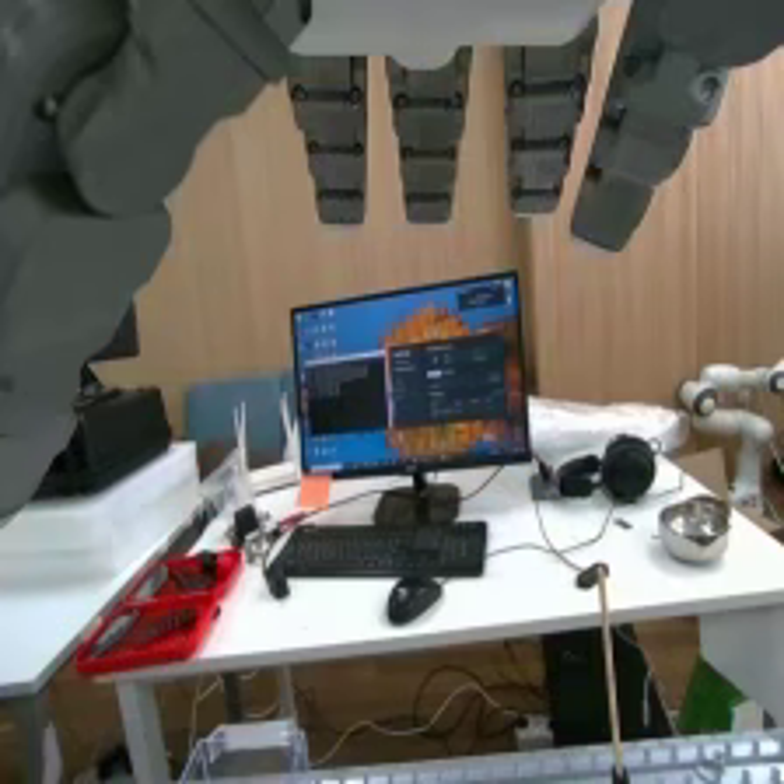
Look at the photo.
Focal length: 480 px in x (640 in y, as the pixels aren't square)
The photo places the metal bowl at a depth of 0.83 meters.
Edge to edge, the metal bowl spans 0.11 meters.
